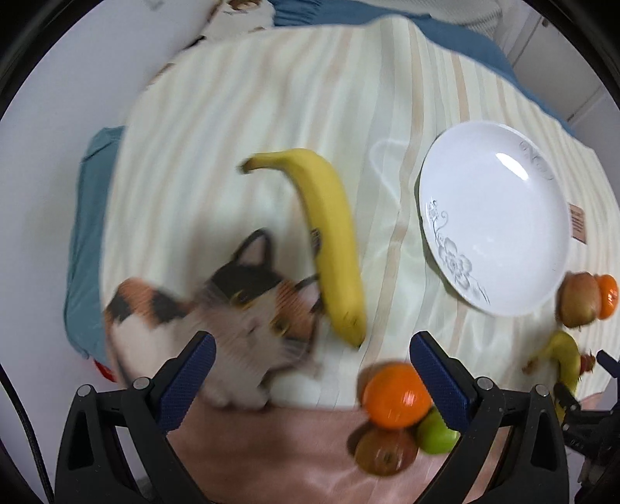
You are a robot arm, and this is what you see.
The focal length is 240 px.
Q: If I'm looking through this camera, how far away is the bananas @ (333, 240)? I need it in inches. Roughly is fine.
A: 7 inches.
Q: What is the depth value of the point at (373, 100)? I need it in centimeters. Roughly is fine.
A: 20 centimeters.
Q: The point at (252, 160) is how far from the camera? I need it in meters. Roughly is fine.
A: 0.19 meters.
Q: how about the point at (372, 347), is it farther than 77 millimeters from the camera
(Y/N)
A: Y.
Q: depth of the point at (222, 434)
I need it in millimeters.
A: 167 millimeters.
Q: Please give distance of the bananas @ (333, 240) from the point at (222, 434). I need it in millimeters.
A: 201 millimeters.
